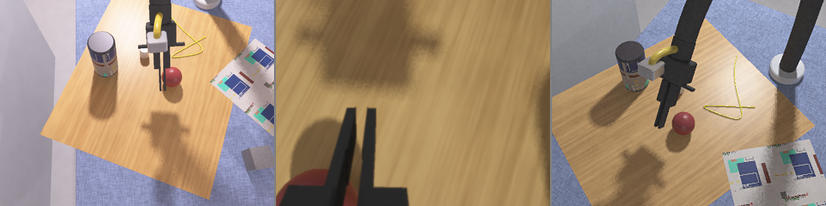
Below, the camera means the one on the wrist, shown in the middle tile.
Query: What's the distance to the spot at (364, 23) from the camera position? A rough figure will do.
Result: 22 centimeters
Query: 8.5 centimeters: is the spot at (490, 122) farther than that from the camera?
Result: yes
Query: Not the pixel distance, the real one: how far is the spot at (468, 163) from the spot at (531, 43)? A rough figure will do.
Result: 11 centimeters
